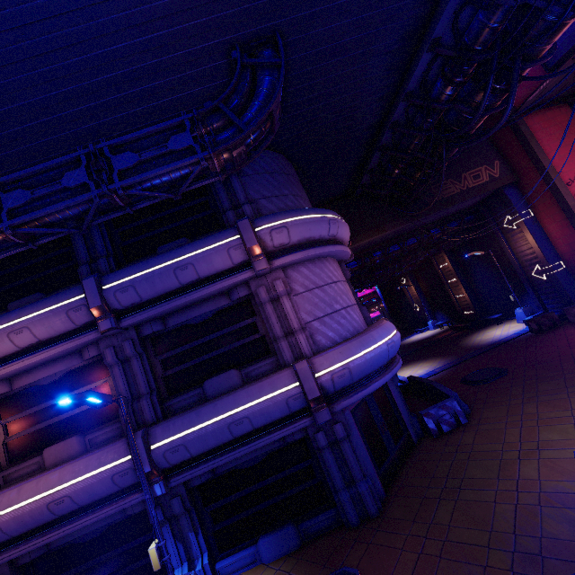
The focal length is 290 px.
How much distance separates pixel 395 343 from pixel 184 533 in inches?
331

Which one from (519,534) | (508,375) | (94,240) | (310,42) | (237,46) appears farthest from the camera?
(508,375)

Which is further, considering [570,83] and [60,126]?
[570,83]

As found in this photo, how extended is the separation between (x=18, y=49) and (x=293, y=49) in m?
6.23

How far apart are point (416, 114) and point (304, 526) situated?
16169 mm

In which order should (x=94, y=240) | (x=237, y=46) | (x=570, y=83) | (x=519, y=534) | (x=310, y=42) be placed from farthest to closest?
(x=570, y=83) > (x=94, y=240) > (x=310, y=42) > (x=237, y=46) > (x=519, y=534)

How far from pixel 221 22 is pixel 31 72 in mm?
4234

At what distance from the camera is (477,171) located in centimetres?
1927

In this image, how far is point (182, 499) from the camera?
26.8 feet

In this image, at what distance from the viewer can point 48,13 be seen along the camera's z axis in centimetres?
537

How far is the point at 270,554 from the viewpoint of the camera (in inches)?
316

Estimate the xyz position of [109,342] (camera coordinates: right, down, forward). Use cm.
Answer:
(-555, 172, 895)

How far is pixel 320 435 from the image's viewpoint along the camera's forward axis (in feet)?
27.6

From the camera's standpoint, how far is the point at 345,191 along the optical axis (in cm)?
1848

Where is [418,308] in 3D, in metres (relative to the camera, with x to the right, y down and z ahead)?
(16.62, 2.69, 36.56)

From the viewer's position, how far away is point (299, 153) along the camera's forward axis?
496 inches

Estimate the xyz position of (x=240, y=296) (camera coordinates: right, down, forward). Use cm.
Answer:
(-155, 31, 944)

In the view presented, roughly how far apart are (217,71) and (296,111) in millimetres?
3379

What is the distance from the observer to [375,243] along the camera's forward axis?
66.9 ft

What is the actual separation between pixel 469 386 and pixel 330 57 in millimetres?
14945

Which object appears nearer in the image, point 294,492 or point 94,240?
point 294,492

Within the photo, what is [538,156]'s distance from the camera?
677 inches

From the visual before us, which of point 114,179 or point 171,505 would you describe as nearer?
point 114,179
